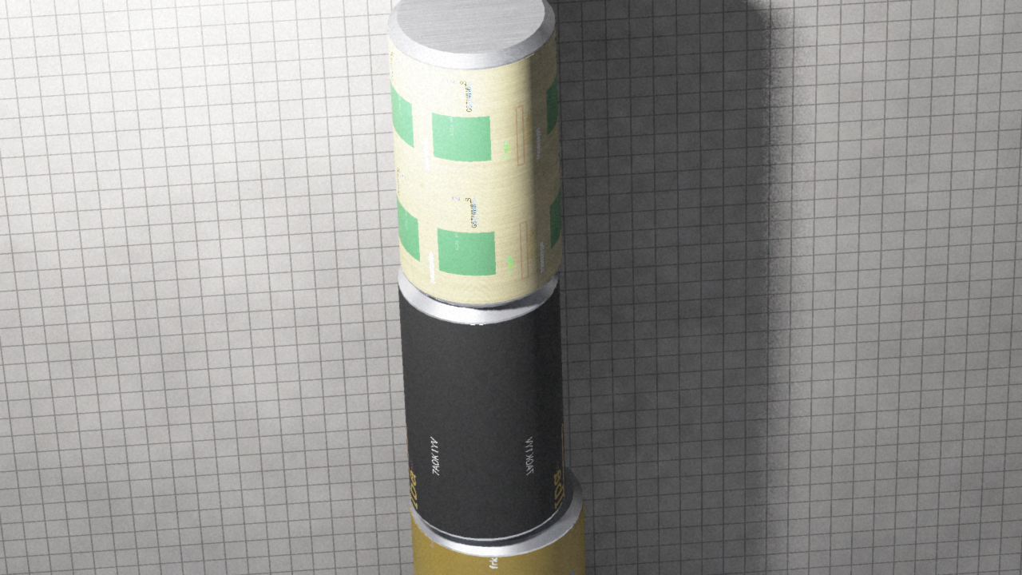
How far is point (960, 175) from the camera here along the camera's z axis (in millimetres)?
1811

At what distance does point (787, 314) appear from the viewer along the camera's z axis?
1.85 meters

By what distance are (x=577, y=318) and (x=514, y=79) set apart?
0.22m

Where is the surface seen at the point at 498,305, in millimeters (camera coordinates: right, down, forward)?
(-5, 7, 1708)

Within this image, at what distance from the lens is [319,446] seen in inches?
73.69

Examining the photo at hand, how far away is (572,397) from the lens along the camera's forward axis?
1.87 metres

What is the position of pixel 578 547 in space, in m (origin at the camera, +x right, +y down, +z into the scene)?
(0.029, 0.111, 1.808)

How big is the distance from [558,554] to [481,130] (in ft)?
0.74

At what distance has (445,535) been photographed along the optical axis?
5.864 ft

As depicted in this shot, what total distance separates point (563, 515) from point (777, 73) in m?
0.21

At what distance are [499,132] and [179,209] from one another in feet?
0.64

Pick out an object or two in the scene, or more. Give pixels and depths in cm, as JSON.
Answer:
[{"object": "can", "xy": [476, 148], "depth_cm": 165.8}]

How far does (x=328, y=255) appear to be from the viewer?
1811 mm

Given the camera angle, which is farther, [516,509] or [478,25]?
[516,509]

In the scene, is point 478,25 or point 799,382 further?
point 799,382

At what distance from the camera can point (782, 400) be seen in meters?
1.88

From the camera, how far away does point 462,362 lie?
5.647 feet
